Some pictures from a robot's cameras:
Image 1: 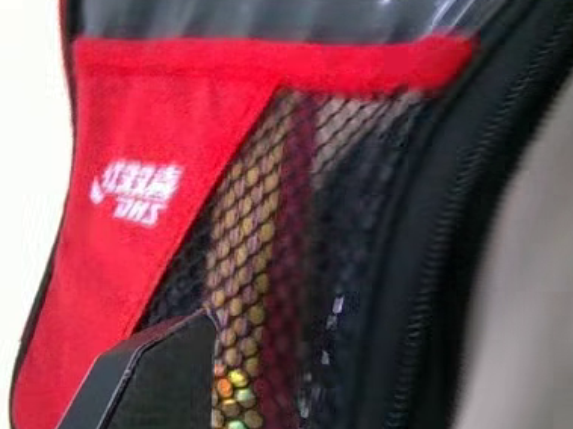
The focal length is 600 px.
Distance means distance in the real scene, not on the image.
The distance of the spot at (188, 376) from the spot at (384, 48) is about 7.5 centimetres.
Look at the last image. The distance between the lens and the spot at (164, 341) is 8.6 centimetres.
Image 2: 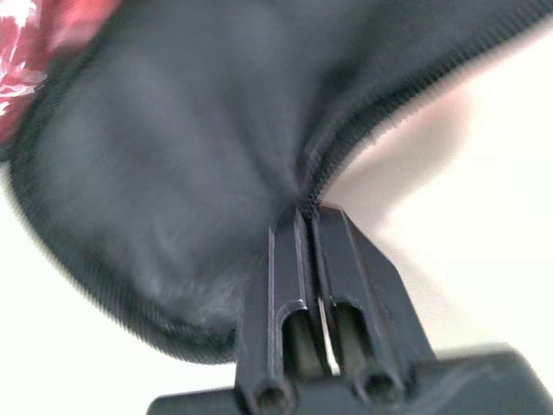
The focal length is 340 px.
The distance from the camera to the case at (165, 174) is 12.2 centimetres.
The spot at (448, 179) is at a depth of 10.2 centimetres.
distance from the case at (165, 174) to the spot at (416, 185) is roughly 8.4 centimetres
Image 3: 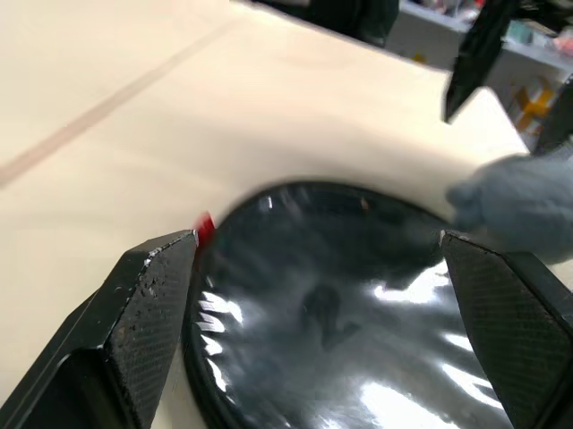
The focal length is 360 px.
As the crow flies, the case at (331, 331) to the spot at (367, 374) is 2.3 centimetres.
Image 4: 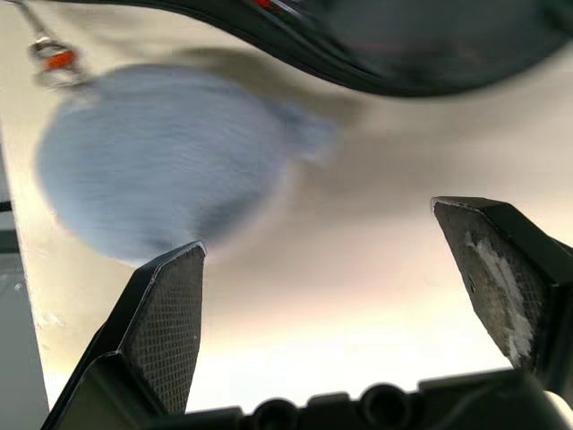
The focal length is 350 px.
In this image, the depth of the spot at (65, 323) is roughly 16.0 centimetres.
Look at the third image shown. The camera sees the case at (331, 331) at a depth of 15.9 centimetres.
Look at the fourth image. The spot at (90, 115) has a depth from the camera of 13.4 centimetres.
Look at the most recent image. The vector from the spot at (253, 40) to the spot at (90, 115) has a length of 6.8 centimetres.
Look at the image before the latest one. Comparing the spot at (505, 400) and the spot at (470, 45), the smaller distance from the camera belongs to the spot at (505, 400).
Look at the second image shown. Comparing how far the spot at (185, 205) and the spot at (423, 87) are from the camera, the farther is the spot at (185, 205).
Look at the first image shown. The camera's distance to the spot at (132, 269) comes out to 15.3 centimetres.
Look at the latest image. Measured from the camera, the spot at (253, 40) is 13.1 centimetres away.
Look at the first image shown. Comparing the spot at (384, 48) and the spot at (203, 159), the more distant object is the spot at (203, 159).
